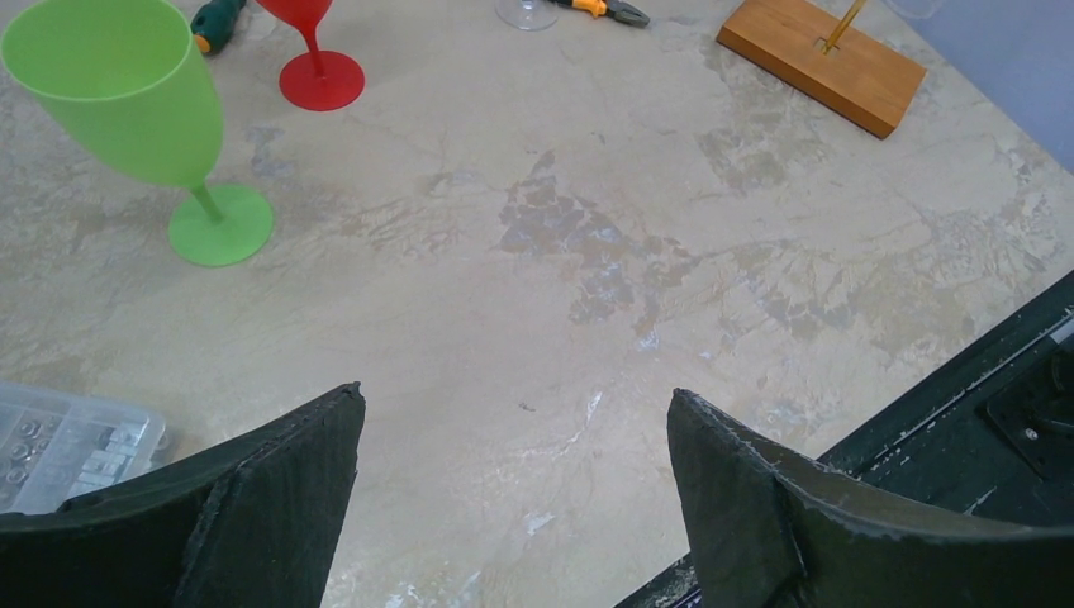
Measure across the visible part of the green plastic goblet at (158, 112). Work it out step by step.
Physical span ~ 7.5 cm
Opposite edges: (106, 162), (207, 68)
Span in pixels = sqrt((207 - 106)**2 + (162 - 68)**2) = 138 px
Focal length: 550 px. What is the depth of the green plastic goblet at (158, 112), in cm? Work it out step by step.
Depth = focal length * physical span / span in pixels = 550 * 7.5 / 138 = 29.9 cm
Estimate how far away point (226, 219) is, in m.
0.42
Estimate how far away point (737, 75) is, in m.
0.59
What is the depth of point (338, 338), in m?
0.40
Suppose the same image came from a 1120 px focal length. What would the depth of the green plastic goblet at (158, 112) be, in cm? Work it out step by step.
Depth = focal length * physical span / span in pixels = 1120 * 7.5 / 138 = 60.9 cm
